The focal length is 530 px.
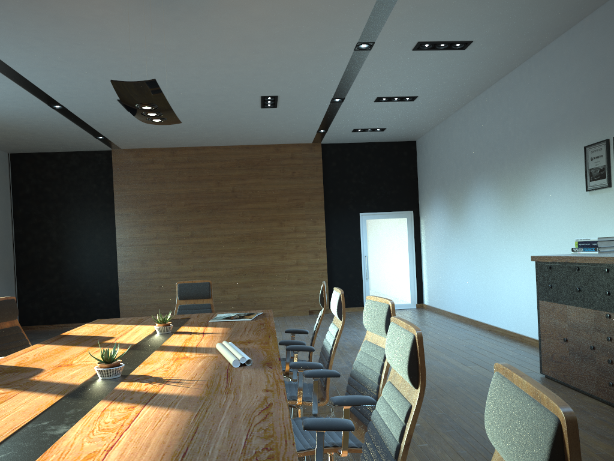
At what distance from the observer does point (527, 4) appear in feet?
17.2

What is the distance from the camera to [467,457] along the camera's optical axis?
11.4ft

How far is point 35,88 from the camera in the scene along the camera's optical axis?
705 cm

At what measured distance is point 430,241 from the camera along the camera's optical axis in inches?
439

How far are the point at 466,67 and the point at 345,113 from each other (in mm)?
2559

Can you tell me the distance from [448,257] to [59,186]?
8107 mm

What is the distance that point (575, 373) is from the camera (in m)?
4.84

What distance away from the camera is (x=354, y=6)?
16.7ft

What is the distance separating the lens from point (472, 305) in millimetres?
9056

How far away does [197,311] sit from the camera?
5872 mm

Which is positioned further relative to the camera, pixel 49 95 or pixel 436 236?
pixel 436 236

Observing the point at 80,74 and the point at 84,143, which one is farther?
the point at 84,143

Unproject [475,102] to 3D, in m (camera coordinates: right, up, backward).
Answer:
(2.70, 2.44, -8.51)

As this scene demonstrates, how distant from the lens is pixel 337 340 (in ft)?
11.6

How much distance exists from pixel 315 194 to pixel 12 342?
7772 millimetres

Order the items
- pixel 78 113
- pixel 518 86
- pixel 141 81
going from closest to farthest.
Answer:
pixel 141 81, pixel 518 86, pixel 78 113

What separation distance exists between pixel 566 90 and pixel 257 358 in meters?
5.02

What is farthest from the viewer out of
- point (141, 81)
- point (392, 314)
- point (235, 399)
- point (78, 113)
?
point (78, 113)

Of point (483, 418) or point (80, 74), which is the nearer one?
point (483, 418)

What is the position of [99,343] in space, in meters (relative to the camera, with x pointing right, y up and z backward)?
(-1.51, -0.64, -3.87)

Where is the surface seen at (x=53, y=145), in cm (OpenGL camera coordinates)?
(-503, 217, -1053)

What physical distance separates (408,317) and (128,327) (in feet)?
21.9

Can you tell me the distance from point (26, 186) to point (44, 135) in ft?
6.42
